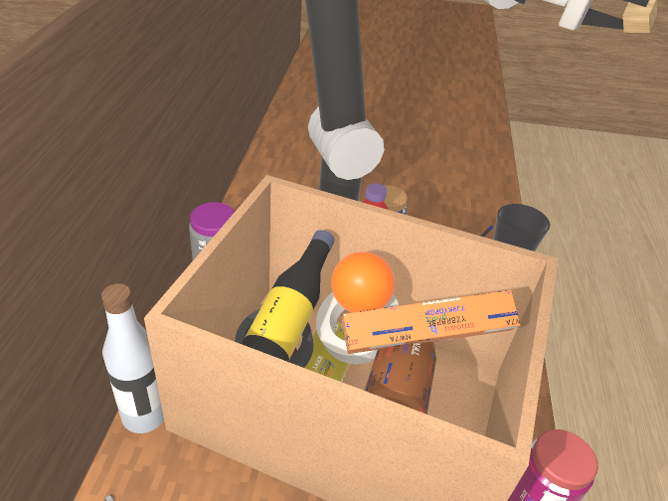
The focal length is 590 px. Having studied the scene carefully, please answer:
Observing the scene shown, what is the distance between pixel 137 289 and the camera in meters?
1.025

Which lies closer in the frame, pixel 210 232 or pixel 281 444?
pixel 281 444

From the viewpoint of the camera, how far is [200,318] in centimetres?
72.3

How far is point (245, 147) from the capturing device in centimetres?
165.9

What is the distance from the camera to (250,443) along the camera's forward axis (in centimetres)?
69.4

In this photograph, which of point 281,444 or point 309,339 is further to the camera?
point 309,339

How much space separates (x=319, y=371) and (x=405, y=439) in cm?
21.6

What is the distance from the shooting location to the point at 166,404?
713 mm

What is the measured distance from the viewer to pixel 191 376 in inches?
25.56

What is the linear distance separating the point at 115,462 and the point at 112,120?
46.9cm

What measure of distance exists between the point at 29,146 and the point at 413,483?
0.556 meters

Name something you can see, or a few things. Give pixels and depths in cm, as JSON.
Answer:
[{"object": "bottle", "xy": [130, 363], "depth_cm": 65.9}, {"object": "box", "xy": [429, 321], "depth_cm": 67.3}, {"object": "jar", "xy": [557, 469], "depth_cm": 62.4}, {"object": "cube", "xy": [639, 17], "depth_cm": 100.7}]

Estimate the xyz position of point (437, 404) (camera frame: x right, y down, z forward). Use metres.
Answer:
(0.144, 0.213, 0.824)

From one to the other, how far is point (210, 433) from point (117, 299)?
21.7 cm

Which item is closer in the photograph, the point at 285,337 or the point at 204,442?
the point at 285,337

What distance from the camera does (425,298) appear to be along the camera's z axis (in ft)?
2.773

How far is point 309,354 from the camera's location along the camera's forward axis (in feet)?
2.439

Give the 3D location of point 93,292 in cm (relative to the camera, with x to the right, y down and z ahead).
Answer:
(-35.9, 6.3, 85.6)
